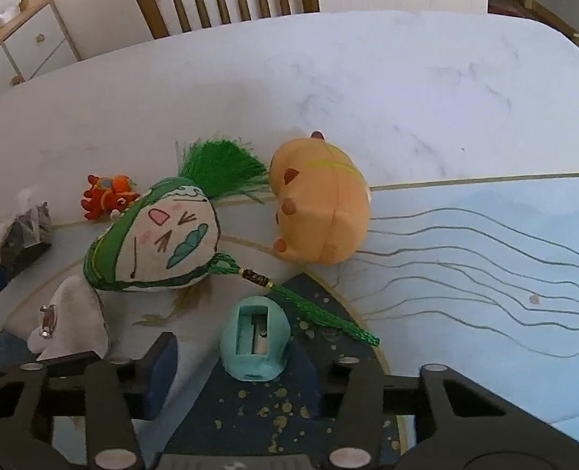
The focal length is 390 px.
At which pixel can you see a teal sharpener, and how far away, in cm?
(256,339), 16.5 cm

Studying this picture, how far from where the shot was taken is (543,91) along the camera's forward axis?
10.98 inches

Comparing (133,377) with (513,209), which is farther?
(513,209)

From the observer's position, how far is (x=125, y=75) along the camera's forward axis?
0.383m

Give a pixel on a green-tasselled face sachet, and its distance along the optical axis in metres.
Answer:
[158,237], 0.178 metres

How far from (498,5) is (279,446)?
2911 mm

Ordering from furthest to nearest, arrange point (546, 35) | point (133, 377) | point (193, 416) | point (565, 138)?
1. point (546, 35)
2. point (565, 138)
3. point (193, 416)
4. point (133, 377)

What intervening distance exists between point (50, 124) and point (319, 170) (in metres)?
0.323

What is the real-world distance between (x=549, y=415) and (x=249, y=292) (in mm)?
161

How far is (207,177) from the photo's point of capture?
0.253m

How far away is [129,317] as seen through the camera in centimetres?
19.8

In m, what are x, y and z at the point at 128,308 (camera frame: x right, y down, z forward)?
(-0.086, 0.040, 0.201)

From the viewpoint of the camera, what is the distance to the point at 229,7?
2.975ft

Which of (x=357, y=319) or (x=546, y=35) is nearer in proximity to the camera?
(x=357, y=319)

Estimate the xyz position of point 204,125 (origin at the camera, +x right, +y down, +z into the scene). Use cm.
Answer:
(-6.4, -8.5, 29.7)

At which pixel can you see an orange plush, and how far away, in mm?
(323, 210), 168 mm

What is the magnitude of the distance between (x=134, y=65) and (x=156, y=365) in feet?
1.302

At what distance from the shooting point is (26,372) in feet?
0.243

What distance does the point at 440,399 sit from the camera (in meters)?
0.074

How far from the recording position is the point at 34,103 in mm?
397
